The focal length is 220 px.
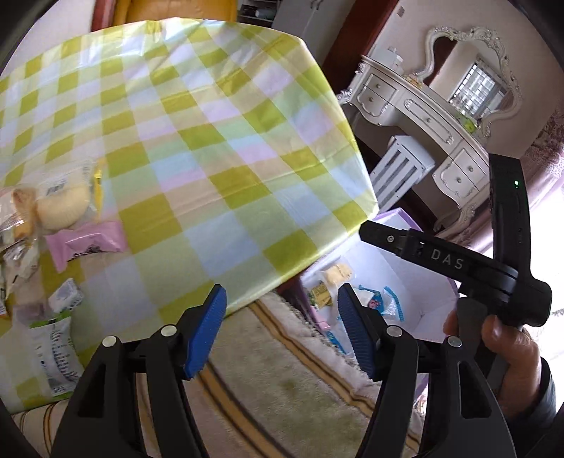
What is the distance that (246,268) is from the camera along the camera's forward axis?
0.643ft

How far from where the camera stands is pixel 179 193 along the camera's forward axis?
0.21 metres

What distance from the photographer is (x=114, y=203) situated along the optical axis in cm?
18.0

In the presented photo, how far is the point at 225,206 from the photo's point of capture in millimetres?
225

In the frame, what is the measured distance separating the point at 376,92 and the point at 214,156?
1301mm

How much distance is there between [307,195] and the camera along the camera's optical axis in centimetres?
27.6

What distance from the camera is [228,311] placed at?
172 mm

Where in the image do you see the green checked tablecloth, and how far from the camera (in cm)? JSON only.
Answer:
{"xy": [212, 148], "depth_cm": 26.7}

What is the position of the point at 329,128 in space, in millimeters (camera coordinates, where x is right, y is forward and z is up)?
(74, 307, 166)

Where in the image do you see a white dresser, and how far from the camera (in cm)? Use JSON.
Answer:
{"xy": [423, 120], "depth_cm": 94.2}

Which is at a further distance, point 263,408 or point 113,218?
point 113,218

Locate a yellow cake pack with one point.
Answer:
(63,208)

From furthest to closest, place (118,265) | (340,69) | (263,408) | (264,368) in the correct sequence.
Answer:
(340,69) → (118,265) → (264,368) → (263,408)

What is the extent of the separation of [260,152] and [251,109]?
0.344 feet

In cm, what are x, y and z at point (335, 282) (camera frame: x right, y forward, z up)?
(9.1, 36.3, -8.3)

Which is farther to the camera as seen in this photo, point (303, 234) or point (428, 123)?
point (428, 123)

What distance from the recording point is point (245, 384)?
4.42 inches

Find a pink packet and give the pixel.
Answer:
(90, 241)

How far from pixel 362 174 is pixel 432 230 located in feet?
5.35

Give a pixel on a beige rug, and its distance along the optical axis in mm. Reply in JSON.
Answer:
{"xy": [282, 398], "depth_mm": 107}

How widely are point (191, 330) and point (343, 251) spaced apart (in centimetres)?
35.4

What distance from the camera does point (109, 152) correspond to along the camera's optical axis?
0.21 m

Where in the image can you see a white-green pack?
[53, 352]
